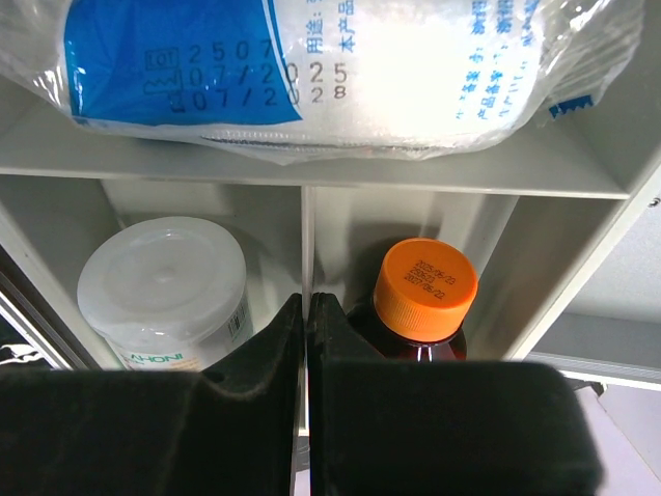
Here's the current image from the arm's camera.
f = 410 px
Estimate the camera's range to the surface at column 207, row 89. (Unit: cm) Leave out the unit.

6.8

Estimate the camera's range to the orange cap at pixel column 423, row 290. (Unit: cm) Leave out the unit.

11.6

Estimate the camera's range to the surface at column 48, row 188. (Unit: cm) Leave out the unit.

11.4

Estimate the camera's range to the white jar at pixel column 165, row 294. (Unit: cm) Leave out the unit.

11.2

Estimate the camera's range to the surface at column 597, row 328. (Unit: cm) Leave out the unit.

22.1

